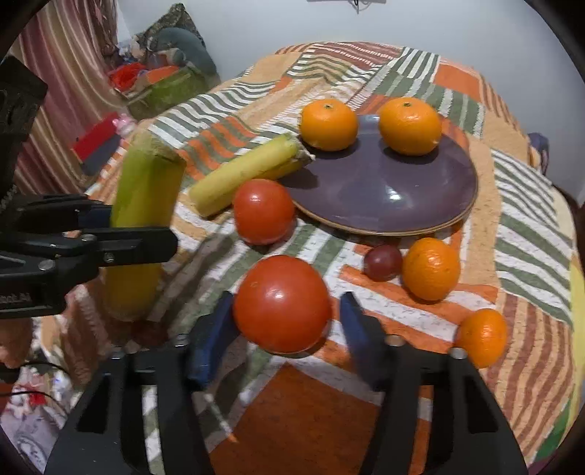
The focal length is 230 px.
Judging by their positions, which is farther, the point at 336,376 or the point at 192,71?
the point at 192,71

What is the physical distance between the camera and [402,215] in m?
0.151

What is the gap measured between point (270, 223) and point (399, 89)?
0.353m

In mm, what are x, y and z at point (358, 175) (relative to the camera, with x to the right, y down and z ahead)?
(66, -60, 191)

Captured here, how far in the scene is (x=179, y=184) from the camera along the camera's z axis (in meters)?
0.101

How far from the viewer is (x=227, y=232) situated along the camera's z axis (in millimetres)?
169

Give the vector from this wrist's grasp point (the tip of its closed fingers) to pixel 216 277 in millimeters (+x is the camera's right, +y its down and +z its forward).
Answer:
(-48, -13, 16)

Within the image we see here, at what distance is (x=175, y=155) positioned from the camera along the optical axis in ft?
0.305

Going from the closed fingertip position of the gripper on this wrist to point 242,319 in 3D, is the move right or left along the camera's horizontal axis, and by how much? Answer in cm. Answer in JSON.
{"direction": "left", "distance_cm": 2.0}

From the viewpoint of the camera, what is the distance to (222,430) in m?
0.077

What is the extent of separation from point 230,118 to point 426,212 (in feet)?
0.902

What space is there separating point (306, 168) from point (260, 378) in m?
0.181

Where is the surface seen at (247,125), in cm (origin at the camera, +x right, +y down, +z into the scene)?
(-5.4, -16.6, 28.7)

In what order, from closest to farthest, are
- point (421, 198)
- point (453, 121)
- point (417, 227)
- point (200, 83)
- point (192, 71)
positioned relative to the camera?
point (417, 227), point (421, 198), point (453, 121), point (192, 71), point (200, 83)

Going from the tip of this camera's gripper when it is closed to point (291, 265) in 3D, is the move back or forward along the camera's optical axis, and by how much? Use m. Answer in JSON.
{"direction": "back", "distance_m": 0.023}

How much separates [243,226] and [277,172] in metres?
0.056

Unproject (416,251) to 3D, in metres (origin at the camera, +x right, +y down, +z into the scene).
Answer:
(0.072, 0.005, 0.109)

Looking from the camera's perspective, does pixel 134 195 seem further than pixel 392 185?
No

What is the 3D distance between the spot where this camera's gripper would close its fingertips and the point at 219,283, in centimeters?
4.7

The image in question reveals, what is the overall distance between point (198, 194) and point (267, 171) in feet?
0.204

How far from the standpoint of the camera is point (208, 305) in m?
0.133

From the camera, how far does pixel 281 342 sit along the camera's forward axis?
0.091 meters

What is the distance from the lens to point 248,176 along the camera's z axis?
0.557 ft

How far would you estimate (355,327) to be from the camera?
8.6 centimetres

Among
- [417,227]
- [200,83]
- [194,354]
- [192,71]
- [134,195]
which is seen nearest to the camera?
[194,354]

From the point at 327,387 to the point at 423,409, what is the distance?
54mm

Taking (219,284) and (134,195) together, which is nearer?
(134,195)
